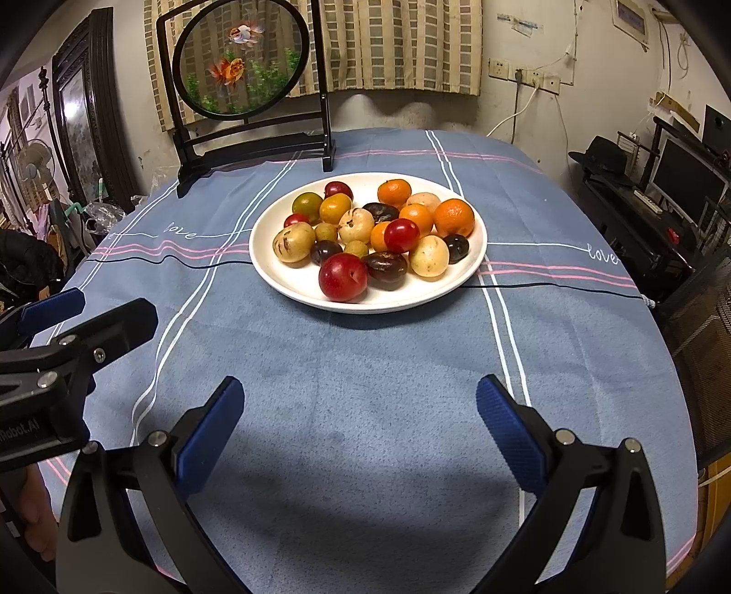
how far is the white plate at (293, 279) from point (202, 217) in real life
26.1 centimeters

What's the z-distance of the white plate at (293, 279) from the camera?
27.1 centimeters

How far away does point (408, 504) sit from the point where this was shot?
13.8 centimeters

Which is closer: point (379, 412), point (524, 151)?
point (379, 412)

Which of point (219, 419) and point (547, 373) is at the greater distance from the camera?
point (547, 373)

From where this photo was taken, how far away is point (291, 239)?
26.3 centimeters

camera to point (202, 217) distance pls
39.8 centimeters

